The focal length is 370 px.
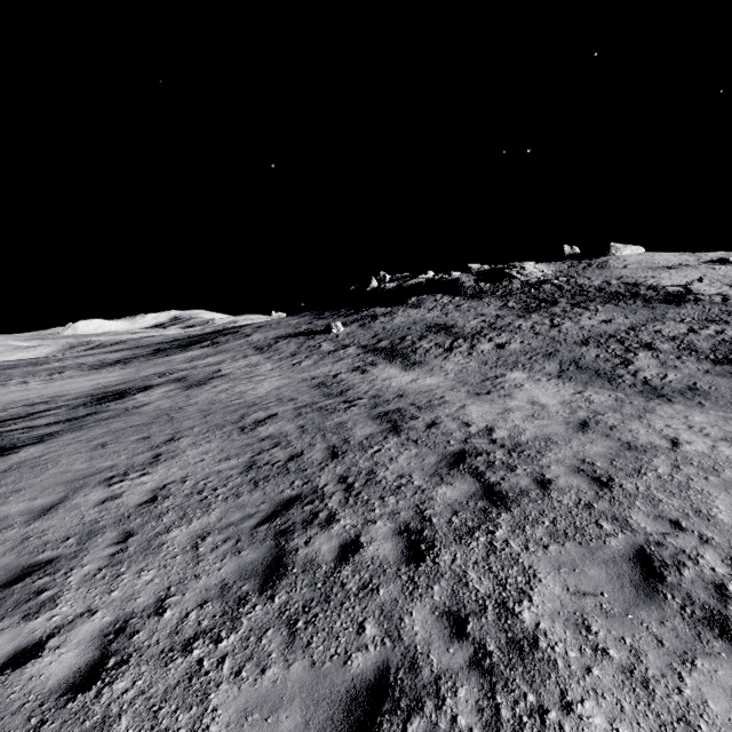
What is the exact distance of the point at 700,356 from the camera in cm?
1595

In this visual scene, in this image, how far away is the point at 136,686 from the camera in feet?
12.7

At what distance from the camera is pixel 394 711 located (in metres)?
3.46

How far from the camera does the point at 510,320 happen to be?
28844 millimetres

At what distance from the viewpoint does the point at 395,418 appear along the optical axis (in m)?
11.9

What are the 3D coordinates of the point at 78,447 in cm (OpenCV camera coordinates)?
(-904, 257, 1150)

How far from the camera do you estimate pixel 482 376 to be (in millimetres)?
16828

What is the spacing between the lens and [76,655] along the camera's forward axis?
4.29 metres

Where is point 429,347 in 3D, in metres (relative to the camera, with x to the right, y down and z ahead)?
(4.25, -1.26, 24.53)

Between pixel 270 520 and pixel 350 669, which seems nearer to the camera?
pixel 350 669

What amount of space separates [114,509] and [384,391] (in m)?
10.1

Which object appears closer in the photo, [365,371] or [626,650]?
[626,650]

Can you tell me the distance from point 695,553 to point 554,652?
9.71 ft

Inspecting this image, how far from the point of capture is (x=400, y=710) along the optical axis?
3.46 meters

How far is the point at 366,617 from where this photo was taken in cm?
453

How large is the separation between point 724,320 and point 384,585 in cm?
2554

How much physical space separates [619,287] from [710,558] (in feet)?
123

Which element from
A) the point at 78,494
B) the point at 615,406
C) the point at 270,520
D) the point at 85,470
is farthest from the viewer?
the point at 615,406

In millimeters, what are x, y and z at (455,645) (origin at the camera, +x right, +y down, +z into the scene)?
(993, 3092, 4047)

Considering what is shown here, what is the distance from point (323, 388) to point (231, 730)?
1391 cm

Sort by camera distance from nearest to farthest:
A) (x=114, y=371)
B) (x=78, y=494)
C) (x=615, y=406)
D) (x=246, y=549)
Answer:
(x=246, y=549) → (x=78, y=494) → (x=615, y=406) → (x=114, y=371)

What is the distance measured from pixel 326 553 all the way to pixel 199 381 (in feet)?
61.1

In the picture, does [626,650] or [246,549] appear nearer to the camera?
[626,650]
